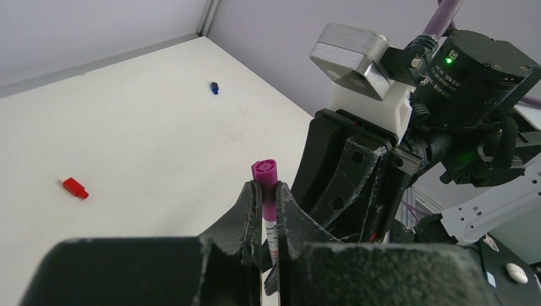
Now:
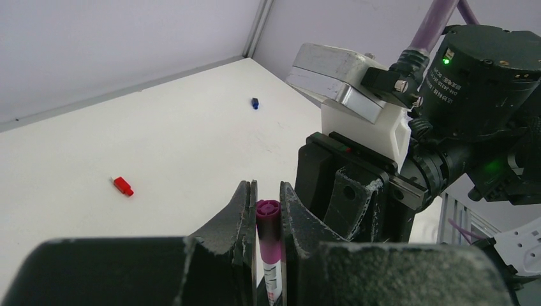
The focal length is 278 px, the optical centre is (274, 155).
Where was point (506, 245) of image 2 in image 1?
[451, 219]
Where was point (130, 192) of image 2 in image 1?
[84, 195]
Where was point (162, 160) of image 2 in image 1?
[118, 155]
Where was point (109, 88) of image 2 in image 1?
[42, 71]
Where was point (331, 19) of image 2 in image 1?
[291, 0]
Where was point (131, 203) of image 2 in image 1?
[86, 206]
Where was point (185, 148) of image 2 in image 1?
[143, 140]
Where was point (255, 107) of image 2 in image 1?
[215, 92]
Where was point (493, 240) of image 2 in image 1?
[440, 215]
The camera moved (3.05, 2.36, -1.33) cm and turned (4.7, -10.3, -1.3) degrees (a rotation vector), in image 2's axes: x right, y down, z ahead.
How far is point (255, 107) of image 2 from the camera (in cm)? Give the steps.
Same point in image 1: (215, 92)
Lens distortion: small
With the camera's turn undone = (215, 92) rotated by (-4.7, 10.3, 1.3) degrees = (267, 116)
Disparity in x = 267 - 255 = 12 px
Pixels from centre = 267 - 274 = -7 px
Depth = (focal length × move right - pixels from centre × move ahead) / disparity = (278 × 3.05 - (-7) × (-1.33)) / 12 = (847.9 - 9.31) / 12 = 838.59 / 12 = 69.9 cm
